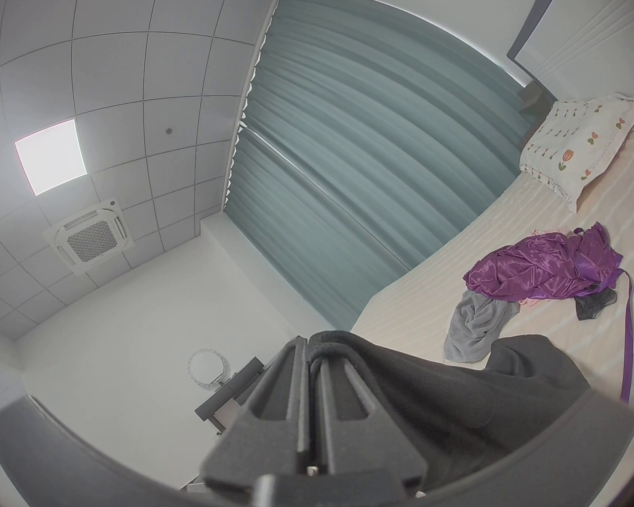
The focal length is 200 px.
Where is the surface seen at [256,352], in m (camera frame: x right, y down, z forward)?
(-0.847, 1.413, 2.694)

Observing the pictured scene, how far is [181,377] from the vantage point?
213.0 centimetres

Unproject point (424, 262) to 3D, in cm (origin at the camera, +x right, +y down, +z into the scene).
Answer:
(77.0, 7.2, 137.3)

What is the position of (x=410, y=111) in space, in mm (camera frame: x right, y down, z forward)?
(698, -1013, 1208)

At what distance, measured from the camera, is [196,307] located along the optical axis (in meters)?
2.68

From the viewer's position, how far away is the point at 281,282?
3.08 meters

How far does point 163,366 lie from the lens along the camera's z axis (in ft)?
6.89

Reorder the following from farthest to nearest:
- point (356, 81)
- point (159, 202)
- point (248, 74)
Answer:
point (159, 202), point (248, 74), point (356, 81)

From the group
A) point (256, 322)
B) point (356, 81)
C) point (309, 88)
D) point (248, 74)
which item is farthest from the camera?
point (256, 322)

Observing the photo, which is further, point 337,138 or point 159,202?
point 159,202

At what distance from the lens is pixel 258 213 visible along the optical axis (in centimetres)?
279.6

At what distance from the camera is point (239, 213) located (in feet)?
10.06

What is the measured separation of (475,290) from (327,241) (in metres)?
1.84

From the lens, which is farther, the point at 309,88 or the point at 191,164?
the point at 191,164

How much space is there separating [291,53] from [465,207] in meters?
2.04

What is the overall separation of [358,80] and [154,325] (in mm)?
3686

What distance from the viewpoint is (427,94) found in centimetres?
107.9

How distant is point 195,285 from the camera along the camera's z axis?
2833 mm

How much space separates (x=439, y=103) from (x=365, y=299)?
2.06m

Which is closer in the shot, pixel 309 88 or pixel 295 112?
pixel 309 88

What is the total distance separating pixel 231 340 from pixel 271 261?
1312mm

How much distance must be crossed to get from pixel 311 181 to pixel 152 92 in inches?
69.10

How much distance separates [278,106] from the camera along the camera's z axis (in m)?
1.76
